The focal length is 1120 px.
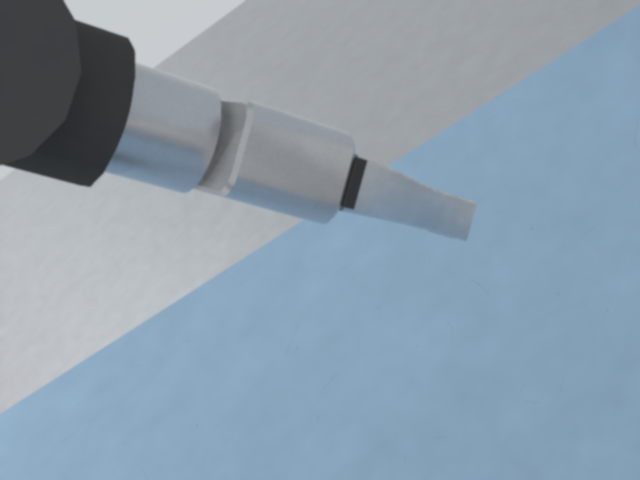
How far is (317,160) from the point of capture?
47.3 cm

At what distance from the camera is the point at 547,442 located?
1.833ft

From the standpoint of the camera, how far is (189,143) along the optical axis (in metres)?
0.466

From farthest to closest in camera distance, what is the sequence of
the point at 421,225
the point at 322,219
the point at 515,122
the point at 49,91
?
the point at 515,122, the point at 421,225, the point at 322,219, the point at 49,91

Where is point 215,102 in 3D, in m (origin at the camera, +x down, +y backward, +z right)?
(-0.059, -0.476, -0.045)

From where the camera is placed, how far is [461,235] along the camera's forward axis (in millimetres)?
551

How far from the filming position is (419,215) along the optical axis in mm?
532

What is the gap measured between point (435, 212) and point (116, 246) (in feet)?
9.612

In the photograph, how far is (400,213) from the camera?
0.516m

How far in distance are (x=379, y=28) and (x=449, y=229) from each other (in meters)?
2.861

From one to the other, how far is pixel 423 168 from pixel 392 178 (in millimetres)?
372

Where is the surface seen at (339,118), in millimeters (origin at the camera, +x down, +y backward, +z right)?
(-327, -3001, 52)

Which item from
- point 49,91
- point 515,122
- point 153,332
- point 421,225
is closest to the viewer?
point 49,91

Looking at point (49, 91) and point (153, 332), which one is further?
point (153, 332)

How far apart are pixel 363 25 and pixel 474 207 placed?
116.97 inches

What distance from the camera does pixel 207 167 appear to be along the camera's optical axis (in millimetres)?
474

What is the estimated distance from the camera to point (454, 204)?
546 mm

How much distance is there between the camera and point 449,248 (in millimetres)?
758

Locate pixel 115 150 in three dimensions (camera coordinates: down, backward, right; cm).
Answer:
(-3.6, -44.7, -8.2)

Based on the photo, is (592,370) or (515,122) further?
(515,122)

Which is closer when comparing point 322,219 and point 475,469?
point 322,219

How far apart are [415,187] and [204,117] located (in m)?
0.110

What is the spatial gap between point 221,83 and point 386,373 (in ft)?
11.056
